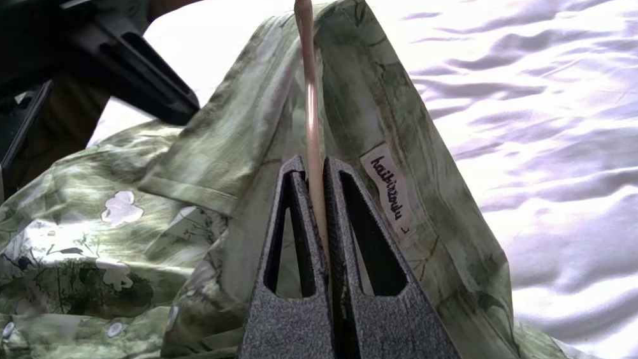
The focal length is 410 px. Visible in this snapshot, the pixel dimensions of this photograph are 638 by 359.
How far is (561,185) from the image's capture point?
32.4cm

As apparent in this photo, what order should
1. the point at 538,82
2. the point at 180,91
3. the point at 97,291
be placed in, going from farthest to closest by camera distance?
the point at 538,82
the point at 97,291
the point at 180,91

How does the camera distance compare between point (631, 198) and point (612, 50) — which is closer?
point (631, 198)

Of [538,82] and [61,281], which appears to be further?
[538,82]

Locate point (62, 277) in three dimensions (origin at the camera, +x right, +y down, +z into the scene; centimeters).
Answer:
(-22.8, 8.7, 34.1)

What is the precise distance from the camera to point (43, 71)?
191 millimetres

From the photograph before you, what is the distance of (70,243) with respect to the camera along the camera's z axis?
0.34 metres

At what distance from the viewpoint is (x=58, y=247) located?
1.117 ft

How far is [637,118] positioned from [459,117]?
0.13 m

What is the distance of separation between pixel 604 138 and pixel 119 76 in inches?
14.07

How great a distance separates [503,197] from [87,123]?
1602 mm

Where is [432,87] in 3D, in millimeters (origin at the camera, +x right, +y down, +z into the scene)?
(116, -95, 436)

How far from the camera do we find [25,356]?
0.30m

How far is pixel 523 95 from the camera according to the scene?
1.302 feet

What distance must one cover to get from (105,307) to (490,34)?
48.2cm

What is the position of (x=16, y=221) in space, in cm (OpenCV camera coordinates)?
(-32.5, 4.5, 40.8)

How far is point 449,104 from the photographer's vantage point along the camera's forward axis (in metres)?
0.41

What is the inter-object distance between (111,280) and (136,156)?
0.15 m

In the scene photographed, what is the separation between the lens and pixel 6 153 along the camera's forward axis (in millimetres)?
491

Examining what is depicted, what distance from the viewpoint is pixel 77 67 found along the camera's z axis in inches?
7.48

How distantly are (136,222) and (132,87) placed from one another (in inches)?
8.60

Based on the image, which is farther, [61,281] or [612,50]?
[612,50]

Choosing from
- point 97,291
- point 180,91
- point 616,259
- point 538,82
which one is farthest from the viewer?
point 538,82
